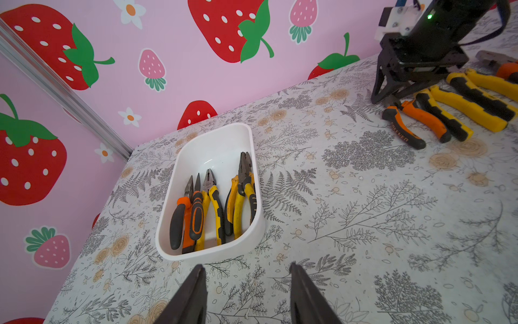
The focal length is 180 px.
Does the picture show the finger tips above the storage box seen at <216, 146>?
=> No.
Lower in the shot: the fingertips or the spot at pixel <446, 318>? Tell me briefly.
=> The spot at pixel <446, 318> is lower in the shot.
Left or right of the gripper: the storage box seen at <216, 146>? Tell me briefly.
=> My answer: left.
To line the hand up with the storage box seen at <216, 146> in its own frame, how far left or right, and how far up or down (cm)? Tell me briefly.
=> You'd move 8.0 centimeters left and 5.2 centimeters down.
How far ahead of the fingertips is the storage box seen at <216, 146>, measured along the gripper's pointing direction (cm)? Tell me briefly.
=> I'd say 31.1 centimeters.
